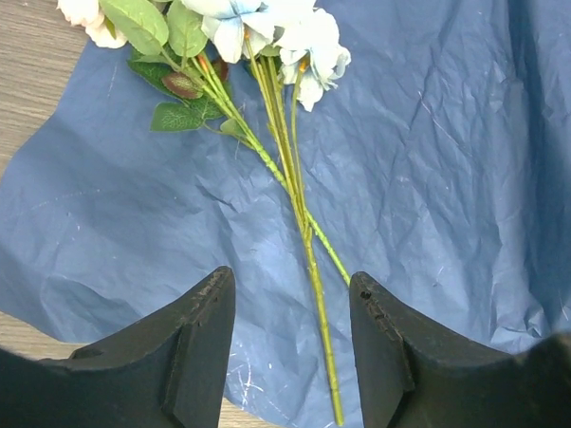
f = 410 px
The gripper tips — how far from the blue paper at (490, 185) (millimeters)? Return JSON.
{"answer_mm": 304}

If we only count the gripper's forward direction, how far is the bouquet at (272, 37) from the fingertips (millimeters)? Return JSON.
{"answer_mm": 198}

Should the jaws be shifted right to match up with the bouquet at (272, 37)? Return JSON.
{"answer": false}

